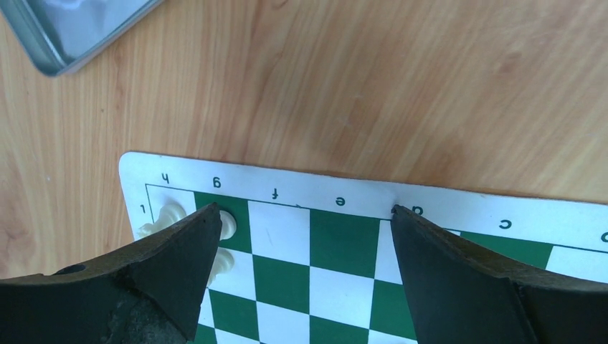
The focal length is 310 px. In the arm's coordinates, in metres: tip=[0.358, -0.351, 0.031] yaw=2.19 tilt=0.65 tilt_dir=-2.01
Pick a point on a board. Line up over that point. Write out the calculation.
Board: pixel (309, 289)
Where the gripper would land: (316, 200)
Offset right in the image ≈ -0.004 m
Offset up in the image ≈ -0.060 m
Image right, in the arm's axes = (cos(yaw), sin(yaw)) = (cos(2.19), sin(2.19)) = (-0.580, 0.814)
Image up, in the arm's axes = (-sin(yaw), cos(yaw)) = (-0.814, -0.580)
Move = offset right × image right + offset up × image up = -0.004 × (-0.580, 0.814) + (-0.060) × (-0.814, -0.580) = (0.051, 0.032) m
Goal = tip + move = (0.358, -0.351) + (0.051, 0.032) = (0.409, -0.319) m
Distance to move = √(0.051² + 0.032²) = 0.060 m
Lined up already (within 0.02 m)? 0.060 ≥ 0.02, so no
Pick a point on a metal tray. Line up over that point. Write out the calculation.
Metal tray: pixel (66, 29)
Where the gripper would land: (316, 200)
Offset right in the image ≈ -0.148 m
Offset up in the image ≈ 0.085 m
Image right, in the arm's axes = (cos(yaw), sin(yaw)) = (cos(2.19), sin(2.19)) = (-0.580, 0.814)
Image up, in the arm's axes = (-sin(yaw), cos(yaw)) = (-0.814, -0.580)
Move = offset right × image right + offset up × image up = -0.148 × (-0.580, 0.814) + 0.085 × (-0.814, -0.580) = (0.017, -0.170) m
Goal = tip + move = (0.358, -0.351) + (0.017, -0.170) = (0.375, -0.521) m
Distance to move = √(0.017² + (-0.170)²) = 0.171 m
Lined up already (within 0.02 m)? 0.171 ≥ 0.02, so no
